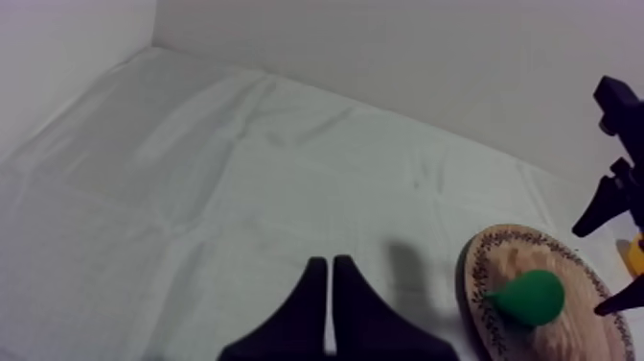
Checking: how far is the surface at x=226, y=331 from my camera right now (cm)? about 27.9 cm
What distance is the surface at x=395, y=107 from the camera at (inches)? about 27.2 in
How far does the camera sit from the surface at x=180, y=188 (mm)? about 385 mm
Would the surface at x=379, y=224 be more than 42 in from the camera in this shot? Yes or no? no
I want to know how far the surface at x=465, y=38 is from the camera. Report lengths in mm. about 608 mm
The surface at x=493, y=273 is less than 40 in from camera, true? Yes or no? yes
